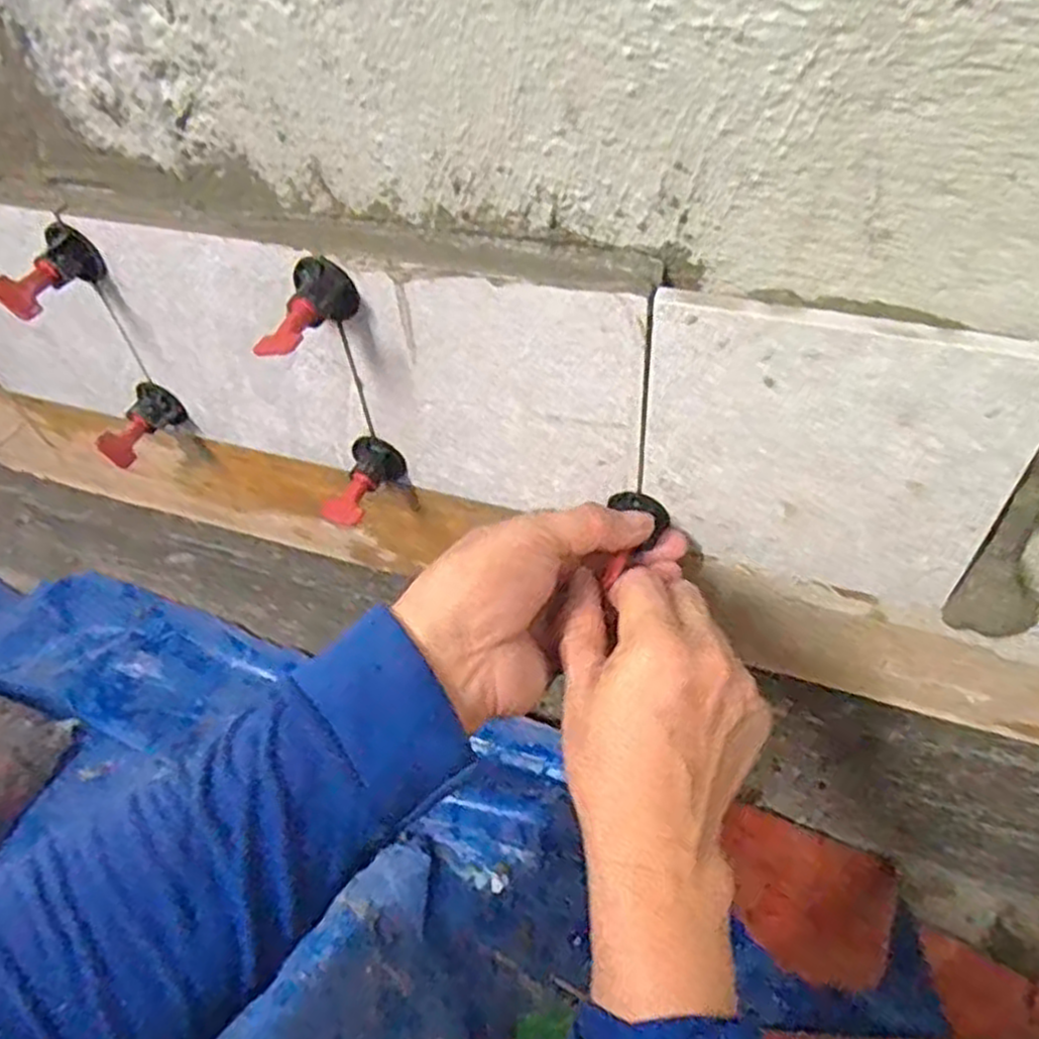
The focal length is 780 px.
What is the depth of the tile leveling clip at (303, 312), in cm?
34.7
